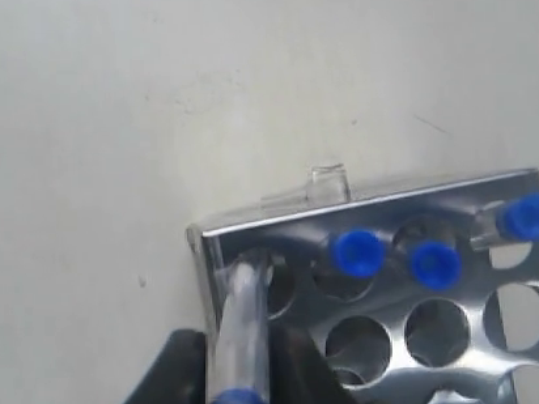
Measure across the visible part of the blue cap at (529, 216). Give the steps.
True size: about 1.2 cm
Opposite edges: (529, 195), (529, 241)
Apparent size = 241 - 195 = 46 px
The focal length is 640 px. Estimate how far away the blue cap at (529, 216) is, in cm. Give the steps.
Distance from the camera = focal length * true size / apparent size = 640 * 1.2 / 46 = 16.7 cm
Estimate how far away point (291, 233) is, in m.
0.194
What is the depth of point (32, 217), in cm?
26.6
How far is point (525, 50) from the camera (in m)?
0.300
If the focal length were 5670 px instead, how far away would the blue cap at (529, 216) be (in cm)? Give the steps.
Distance from the camera = focal length * true size / apparent size = 5670 * 1.2 / 46 = 147.9 cm
